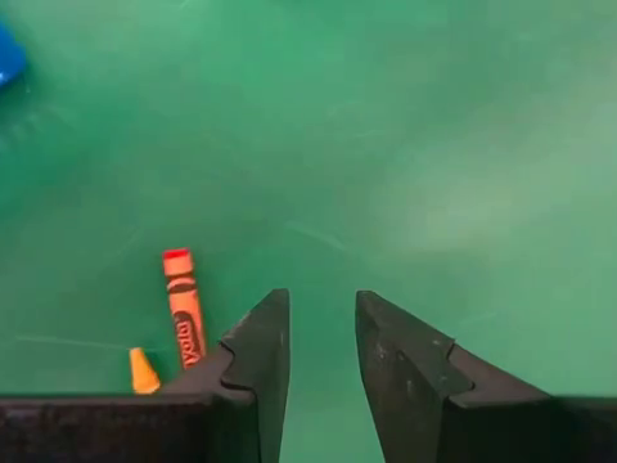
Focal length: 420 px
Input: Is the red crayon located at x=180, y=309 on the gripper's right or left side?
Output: Confirmed: left.
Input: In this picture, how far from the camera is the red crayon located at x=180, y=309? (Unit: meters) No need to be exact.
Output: 0.14 m or so.
